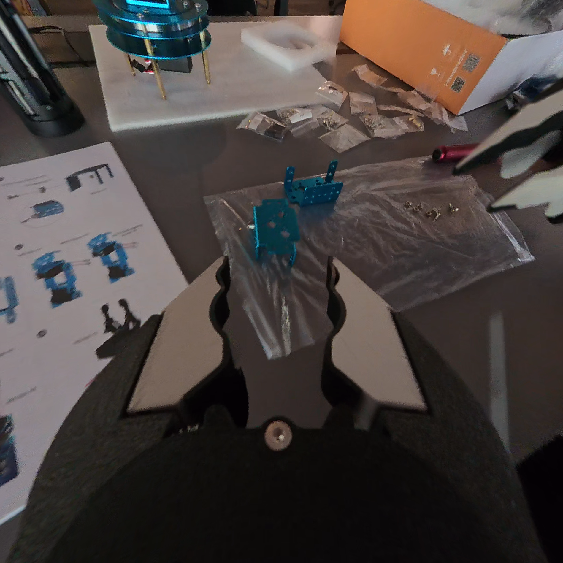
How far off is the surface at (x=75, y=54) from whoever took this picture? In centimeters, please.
34.5 cm
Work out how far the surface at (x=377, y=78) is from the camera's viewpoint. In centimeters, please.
39.4 cm
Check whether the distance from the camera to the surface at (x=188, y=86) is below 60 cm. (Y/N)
Y
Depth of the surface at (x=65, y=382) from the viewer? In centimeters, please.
15.6 cm
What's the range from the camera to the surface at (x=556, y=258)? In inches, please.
9.8 in
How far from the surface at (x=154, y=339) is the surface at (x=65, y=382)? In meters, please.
0.134 m
